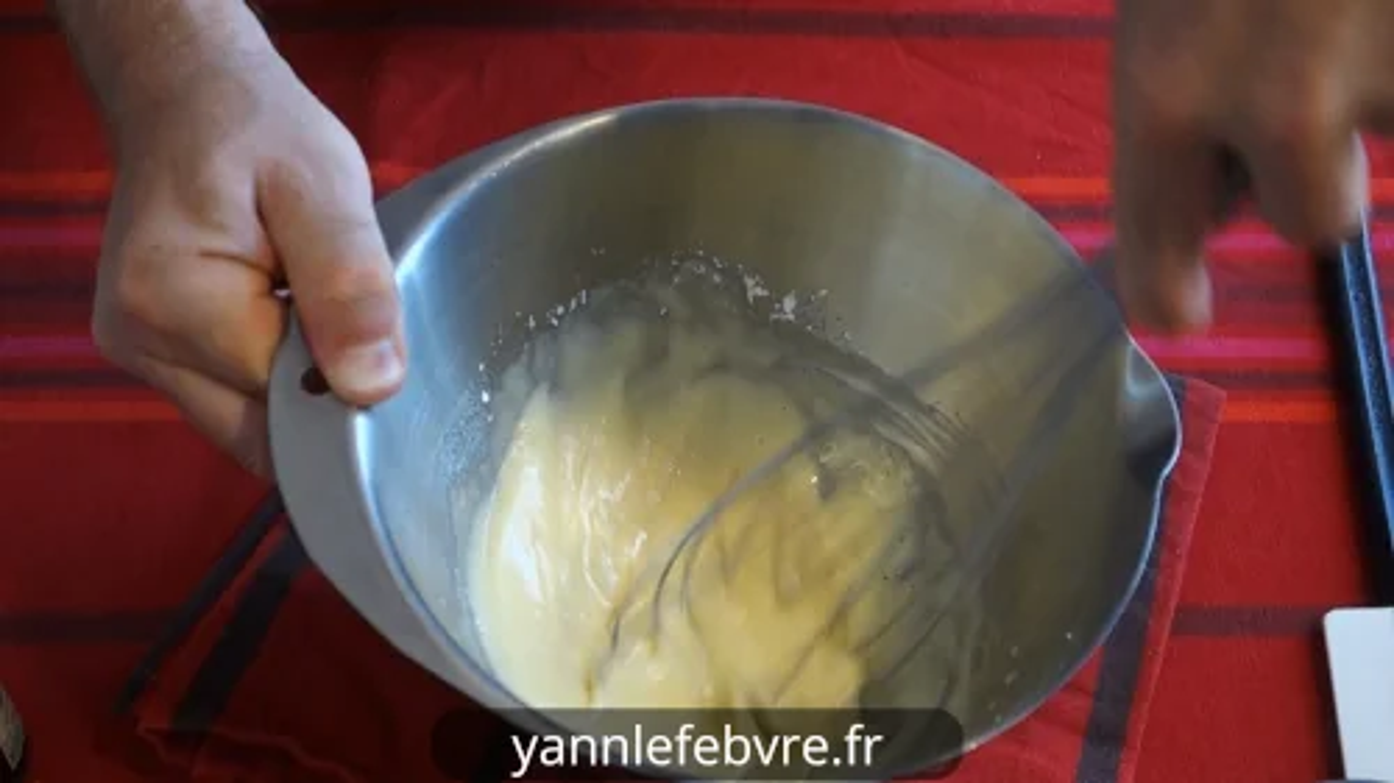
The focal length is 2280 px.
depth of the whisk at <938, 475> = 712 mm.
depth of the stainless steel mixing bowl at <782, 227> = 702 mm.
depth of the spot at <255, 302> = 606 mm.
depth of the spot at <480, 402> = 680 mm.
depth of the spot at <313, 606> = 675 mm.
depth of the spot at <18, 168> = 793 mm.
